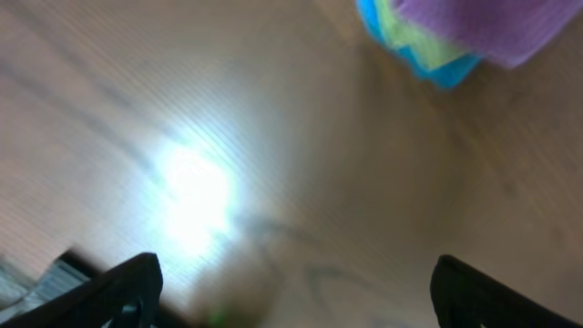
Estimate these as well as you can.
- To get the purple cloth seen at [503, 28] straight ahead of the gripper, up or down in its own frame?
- Up.
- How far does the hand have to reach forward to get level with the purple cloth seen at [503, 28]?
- About 17.0 cm.
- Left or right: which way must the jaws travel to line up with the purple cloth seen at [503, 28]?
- Right.
